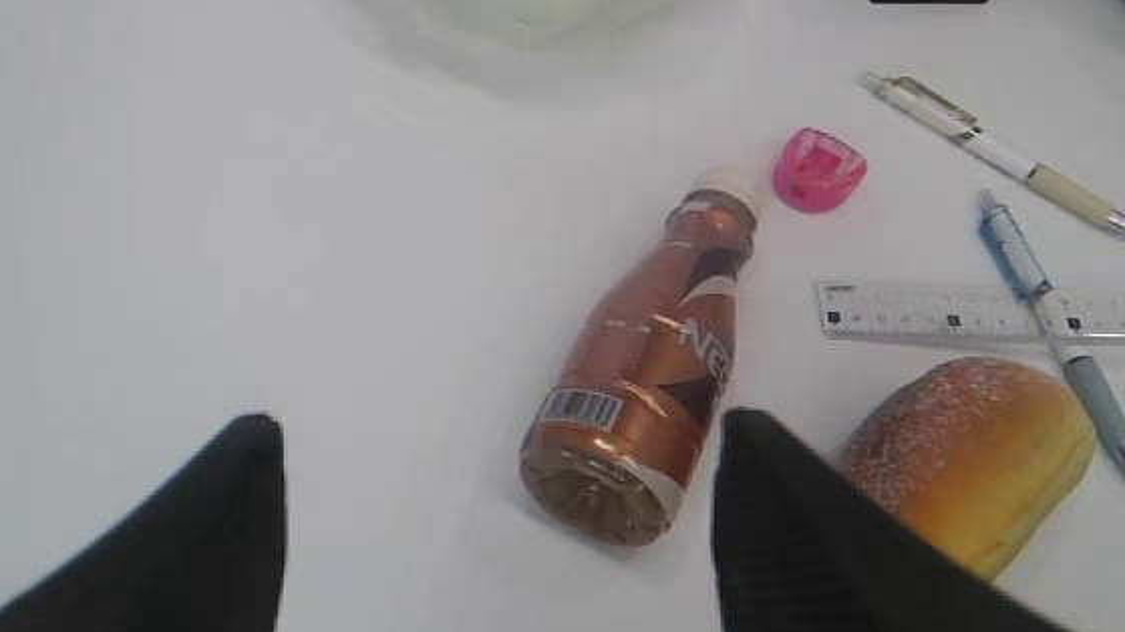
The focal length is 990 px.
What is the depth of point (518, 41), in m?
0.528
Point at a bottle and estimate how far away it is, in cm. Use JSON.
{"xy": [612, 445], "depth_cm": 32.2}
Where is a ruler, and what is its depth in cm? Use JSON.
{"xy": [858, 310], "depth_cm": 43.2}
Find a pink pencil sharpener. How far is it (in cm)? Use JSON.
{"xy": [818, 174], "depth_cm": 46.3}
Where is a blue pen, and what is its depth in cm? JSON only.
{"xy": [1001, 234], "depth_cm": 45.7}
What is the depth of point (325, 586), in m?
0.346
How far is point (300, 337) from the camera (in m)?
0.407
